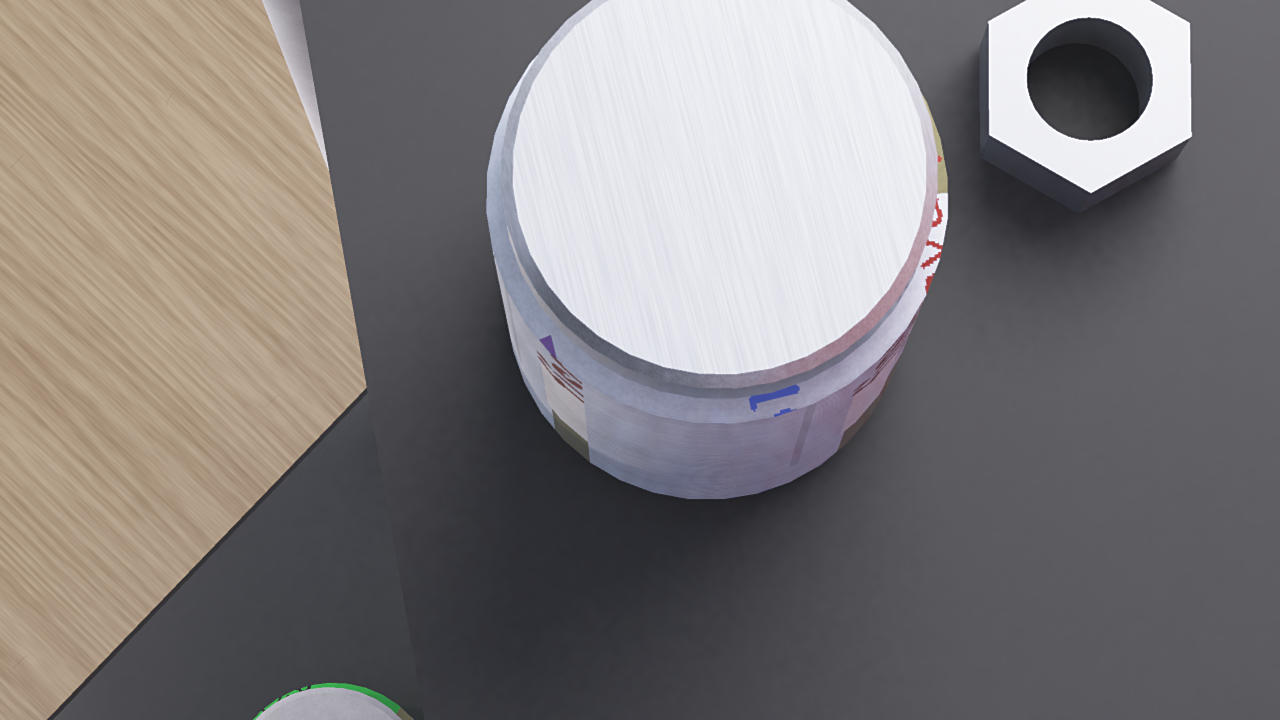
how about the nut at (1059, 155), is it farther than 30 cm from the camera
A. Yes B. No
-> A
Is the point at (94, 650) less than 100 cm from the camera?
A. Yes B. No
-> B
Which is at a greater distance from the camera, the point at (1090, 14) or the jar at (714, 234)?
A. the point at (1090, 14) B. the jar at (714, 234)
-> A
